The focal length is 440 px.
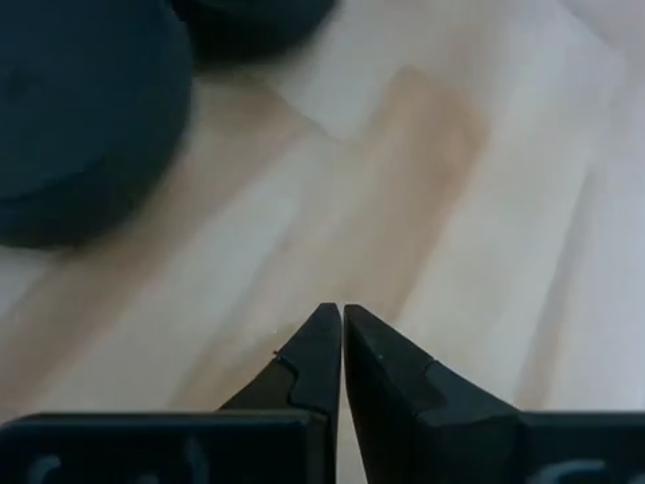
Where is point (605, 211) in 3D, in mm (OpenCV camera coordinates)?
(113, -12, 178)

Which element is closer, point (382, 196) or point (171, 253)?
point (171, 253)

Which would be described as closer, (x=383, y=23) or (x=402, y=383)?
(x=402, y=383)

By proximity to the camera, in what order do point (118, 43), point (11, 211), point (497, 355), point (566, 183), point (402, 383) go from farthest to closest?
point (566, 183) → point (497, 355) → point (118, 43) → point (11, 211) → point (402, 383)

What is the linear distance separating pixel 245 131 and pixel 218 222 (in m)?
0.03

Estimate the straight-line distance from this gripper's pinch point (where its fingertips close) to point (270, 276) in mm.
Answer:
28

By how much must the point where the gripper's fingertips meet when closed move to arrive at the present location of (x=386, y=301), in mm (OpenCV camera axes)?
(15, -2, 26)

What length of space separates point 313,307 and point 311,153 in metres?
0.05

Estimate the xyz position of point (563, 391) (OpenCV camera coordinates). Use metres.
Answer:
(0.079, 0.049, 0.145)

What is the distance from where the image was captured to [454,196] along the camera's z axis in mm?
156

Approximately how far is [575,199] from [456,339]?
83mm

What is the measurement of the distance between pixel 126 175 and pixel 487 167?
126 mm

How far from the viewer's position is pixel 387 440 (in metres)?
0.07

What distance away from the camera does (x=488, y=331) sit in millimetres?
143

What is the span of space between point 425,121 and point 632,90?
118 mm

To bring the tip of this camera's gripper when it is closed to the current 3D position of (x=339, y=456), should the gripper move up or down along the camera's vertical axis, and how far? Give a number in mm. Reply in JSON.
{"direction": "down", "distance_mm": 37}

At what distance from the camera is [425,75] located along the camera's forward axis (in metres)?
0.17

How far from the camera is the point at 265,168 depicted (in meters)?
0.14

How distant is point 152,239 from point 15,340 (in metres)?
0.04

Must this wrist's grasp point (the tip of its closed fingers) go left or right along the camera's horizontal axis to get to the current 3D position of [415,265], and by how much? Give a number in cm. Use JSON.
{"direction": "right", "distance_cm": 2.5}

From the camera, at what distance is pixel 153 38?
0.10 metres

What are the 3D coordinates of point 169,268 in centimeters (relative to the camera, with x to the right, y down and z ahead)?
(-4.2, 0.7, 11.8)

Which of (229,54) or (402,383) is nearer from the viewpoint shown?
(402,383)

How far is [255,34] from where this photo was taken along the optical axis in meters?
0.14

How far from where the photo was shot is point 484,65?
0.18 meters

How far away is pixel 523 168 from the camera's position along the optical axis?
0.17 metres

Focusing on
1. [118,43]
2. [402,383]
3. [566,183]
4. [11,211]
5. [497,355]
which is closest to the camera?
[402,383]
